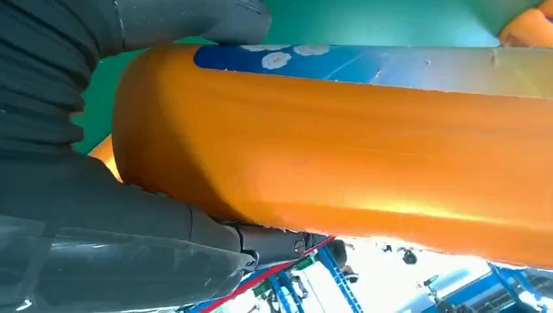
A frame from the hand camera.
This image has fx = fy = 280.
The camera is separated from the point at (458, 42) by 607 millimetres.
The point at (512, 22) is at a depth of 654 millimetres.
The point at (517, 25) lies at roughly 650 millimetres from the camera.
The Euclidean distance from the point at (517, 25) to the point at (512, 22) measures 12 millimetres.
